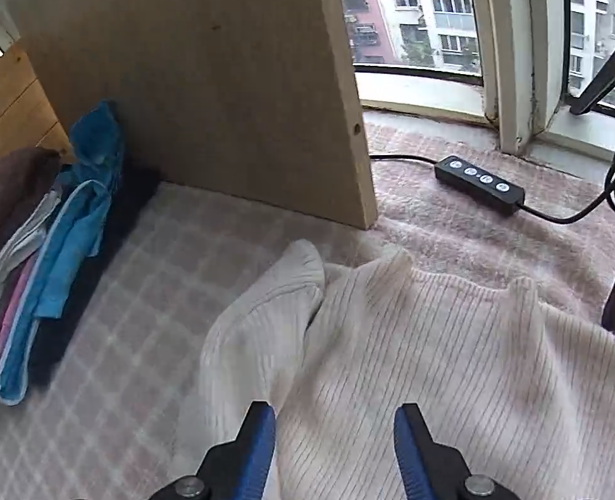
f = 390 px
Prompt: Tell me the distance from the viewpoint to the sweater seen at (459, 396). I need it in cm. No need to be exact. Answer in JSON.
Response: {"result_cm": 19}

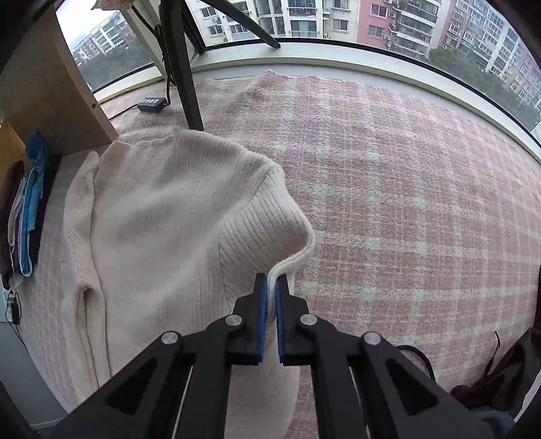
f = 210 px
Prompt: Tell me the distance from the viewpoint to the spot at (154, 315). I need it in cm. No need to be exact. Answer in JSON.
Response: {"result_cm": 16}

